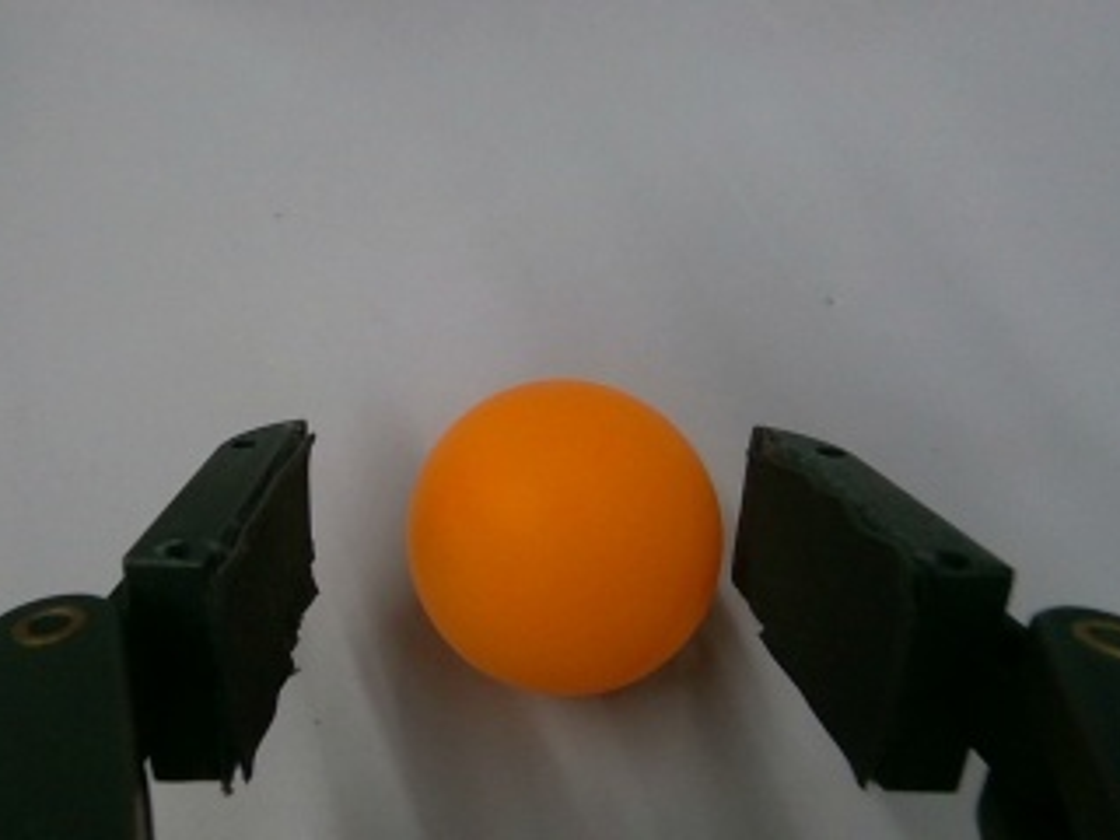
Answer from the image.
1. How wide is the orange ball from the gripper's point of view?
3.8 cm
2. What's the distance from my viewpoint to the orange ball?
8.4 cm
